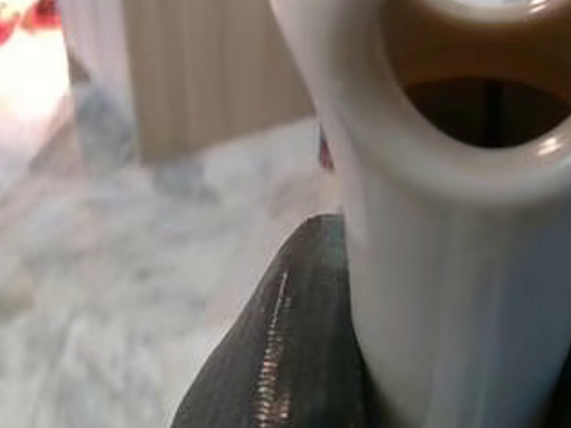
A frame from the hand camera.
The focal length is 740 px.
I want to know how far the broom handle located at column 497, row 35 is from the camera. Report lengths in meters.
0.061 m
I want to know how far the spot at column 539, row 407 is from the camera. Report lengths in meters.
0.069 m
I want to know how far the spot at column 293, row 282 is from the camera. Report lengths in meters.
0.074 m
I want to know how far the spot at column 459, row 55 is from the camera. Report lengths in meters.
0.062 m
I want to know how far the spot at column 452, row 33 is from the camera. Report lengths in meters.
0.061 m
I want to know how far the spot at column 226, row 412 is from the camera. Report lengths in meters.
0.064 m
